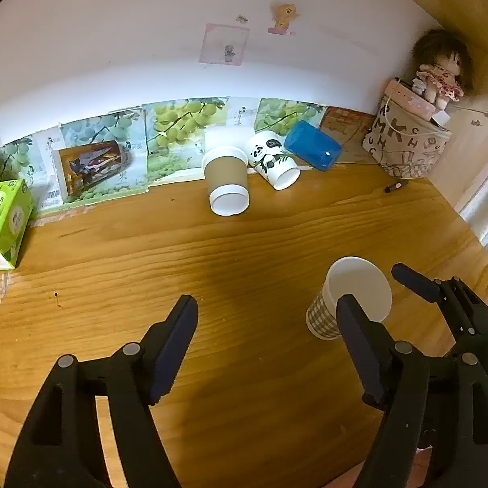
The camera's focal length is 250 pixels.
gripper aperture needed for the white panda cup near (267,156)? 55 mm.
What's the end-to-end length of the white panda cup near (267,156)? 101 mm.
